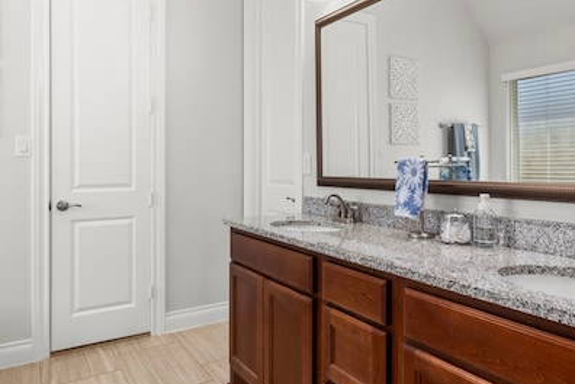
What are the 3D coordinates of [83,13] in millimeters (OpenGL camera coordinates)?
(-1249, 1093, -2676)

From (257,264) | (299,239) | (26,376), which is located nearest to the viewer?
(299,239)

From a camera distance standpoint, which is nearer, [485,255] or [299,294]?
[485,255]

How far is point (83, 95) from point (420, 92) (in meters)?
2.01

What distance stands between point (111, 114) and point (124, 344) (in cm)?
145

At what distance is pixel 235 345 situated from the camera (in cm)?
222

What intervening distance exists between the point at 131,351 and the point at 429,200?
2.02 m

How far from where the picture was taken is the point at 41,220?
2598 mm

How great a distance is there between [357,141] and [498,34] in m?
0.82

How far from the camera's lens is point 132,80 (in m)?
2.85

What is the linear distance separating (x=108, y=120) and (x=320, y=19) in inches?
57.0

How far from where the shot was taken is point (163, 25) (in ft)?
9.56

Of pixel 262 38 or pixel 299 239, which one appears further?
pixel 262 38

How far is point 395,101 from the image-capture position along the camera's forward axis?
196 centimetres

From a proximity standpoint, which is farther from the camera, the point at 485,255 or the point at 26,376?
the point at 26,376

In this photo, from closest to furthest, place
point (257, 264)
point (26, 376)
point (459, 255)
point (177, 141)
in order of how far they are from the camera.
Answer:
point (459, 255), point (257, 264), point (26, 376), point (177, 141)

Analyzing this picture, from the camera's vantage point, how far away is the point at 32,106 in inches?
99.8

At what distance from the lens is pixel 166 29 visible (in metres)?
2.94

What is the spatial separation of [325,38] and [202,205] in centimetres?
147

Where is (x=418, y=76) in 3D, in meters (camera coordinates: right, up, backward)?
(0.56, 0.49, -1.85)

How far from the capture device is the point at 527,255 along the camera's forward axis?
1.37 metres

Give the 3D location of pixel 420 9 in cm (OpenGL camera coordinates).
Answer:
(56, 77, -183)

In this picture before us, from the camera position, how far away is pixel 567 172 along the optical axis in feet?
4.49
